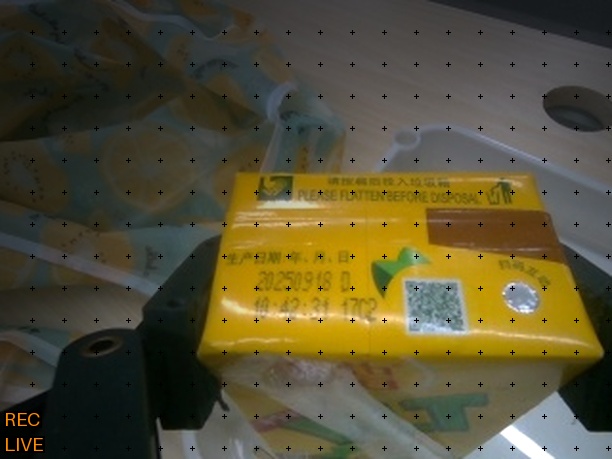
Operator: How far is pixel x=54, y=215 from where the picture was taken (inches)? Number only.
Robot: 9.6
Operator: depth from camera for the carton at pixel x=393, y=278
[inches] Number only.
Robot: 2.8
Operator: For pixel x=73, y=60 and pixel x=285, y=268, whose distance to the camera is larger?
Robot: pixel x=73, y=60
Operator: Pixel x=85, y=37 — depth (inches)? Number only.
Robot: 10.5
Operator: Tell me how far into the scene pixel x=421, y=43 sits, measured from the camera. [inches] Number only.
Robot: 13.8
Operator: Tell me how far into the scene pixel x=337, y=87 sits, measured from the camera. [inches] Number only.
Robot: 12.9
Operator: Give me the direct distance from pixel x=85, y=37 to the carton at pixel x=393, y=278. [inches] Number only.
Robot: 11.0
